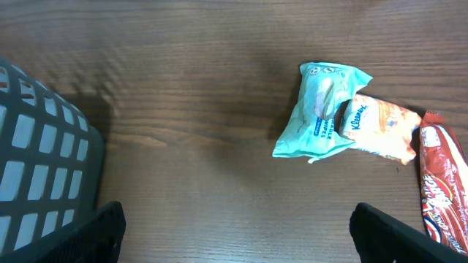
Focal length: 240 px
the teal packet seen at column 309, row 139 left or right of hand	right
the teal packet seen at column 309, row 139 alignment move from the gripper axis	7.1 cm right, then 3.3 cm down
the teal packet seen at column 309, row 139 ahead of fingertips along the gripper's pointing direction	12.9 cm
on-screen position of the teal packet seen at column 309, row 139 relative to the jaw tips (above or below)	above
